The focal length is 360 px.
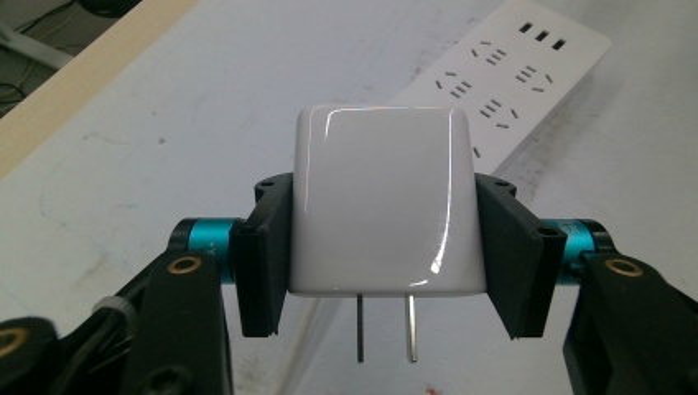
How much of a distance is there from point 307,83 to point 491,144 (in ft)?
0.533

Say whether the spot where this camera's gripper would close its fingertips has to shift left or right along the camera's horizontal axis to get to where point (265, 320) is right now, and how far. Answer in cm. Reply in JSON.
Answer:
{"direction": "left", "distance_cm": 2.8}

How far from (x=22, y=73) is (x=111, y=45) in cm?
148.8

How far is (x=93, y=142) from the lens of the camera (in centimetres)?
29.7

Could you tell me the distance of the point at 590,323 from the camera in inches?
2.67

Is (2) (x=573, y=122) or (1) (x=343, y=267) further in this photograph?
(2) (x=573, y=122)

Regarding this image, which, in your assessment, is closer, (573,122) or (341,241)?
(341,241)

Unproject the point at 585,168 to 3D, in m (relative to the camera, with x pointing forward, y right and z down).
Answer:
(0.252, 0.167, -0.021)

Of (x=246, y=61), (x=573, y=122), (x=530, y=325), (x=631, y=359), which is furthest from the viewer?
(x=246, y=61)

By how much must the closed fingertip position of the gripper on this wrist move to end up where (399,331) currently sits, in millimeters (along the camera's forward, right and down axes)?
(98, 20, 72)

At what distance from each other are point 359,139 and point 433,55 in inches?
9.85

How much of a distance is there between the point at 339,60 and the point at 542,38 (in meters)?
0.163

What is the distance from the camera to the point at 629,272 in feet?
0.225

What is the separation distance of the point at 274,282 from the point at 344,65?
0.271m

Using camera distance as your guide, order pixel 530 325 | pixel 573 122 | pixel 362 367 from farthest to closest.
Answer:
1. pixel 573 122
2. pixel 362 367
3. pixel 530 325

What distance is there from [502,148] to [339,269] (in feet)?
0.590

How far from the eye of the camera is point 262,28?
1.130 ft

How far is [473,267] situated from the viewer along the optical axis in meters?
0.091

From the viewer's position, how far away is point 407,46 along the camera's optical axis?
0.319m

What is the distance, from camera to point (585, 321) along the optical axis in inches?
2.73

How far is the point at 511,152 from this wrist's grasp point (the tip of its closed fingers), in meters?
0.154

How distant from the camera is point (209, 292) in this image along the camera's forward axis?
0.205 feet

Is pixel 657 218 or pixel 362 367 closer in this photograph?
pixel 362 367

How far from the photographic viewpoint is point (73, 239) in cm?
25.6

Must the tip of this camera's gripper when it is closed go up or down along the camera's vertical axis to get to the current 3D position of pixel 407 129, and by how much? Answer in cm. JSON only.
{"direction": "up", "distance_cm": 2.7}

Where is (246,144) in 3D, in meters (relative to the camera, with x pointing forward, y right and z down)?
(0.283, -0.082, -0.043)

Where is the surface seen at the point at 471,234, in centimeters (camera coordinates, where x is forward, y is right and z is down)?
(9.3, 3.2, 1.0)
